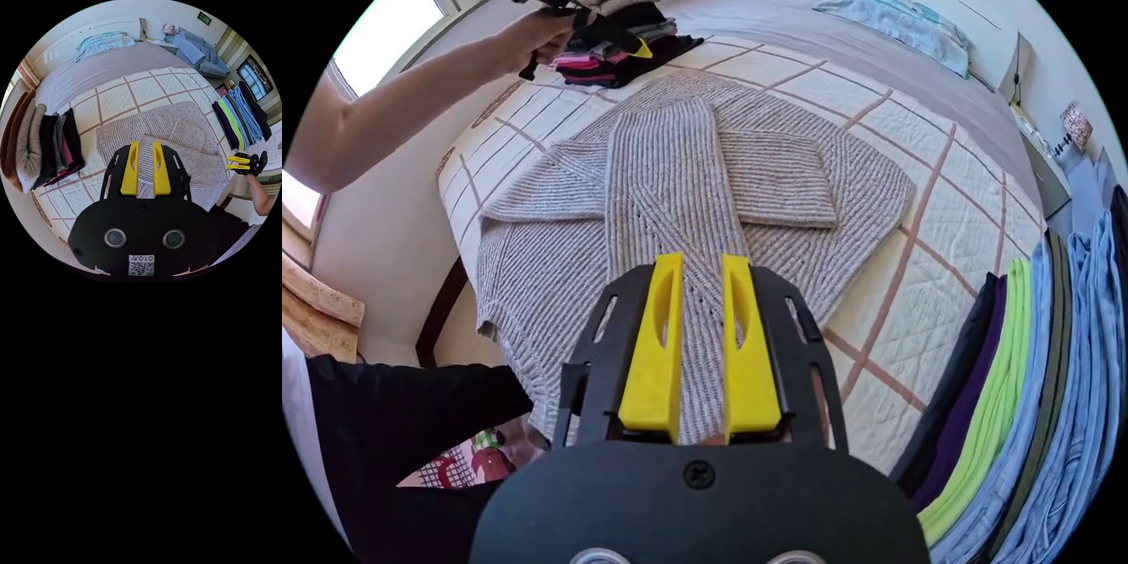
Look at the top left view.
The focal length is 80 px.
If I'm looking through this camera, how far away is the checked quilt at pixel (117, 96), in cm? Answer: 41.0
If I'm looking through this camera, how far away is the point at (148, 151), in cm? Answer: 34.9
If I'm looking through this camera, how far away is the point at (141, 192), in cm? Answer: 30.4
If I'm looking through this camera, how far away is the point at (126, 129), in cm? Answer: 36.3
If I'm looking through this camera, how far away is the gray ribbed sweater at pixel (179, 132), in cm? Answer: 37.6
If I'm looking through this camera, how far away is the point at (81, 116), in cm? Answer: 36.9
